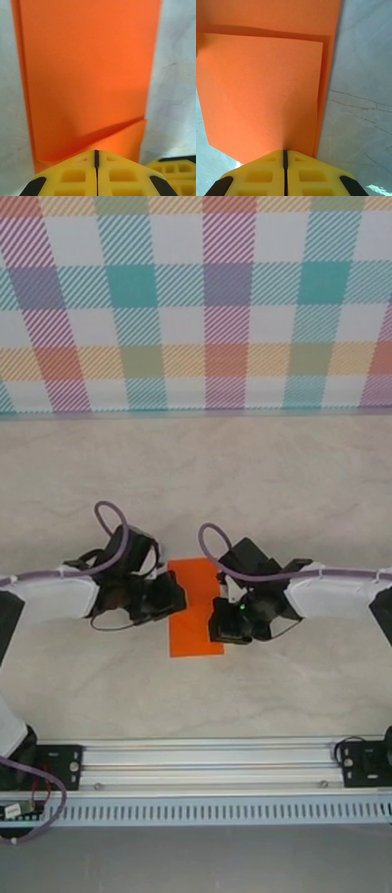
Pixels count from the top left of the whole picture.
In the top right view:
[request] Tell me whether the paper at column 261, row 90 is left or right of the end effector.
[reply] left
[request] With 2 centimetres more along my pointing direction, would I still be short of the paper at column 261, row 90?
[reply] no
